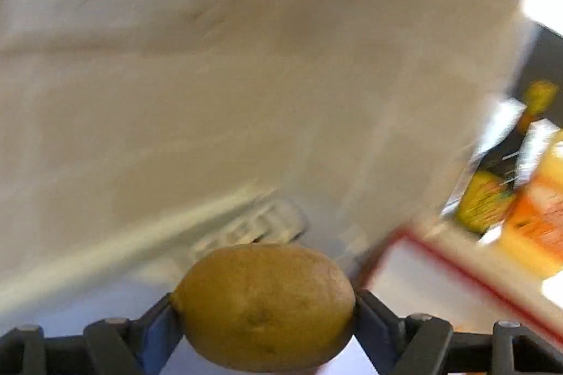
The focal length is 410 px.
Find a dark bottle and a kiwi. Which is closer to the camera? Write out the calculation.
Dark bottle: pixel (501, 153), depth ≈ 54.3 cm
Kiwi: pixel (266, 306), depth ≈ 12.0 cm
Comparison: 12.0 < 54.3
Closer: kiwi
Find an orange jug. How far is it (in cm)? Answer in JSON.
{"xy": [555, 213], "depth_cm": 50.2}
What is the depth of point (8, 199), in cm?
23.8
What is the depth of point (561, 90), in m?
0.496
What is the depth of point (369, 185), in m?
0.412
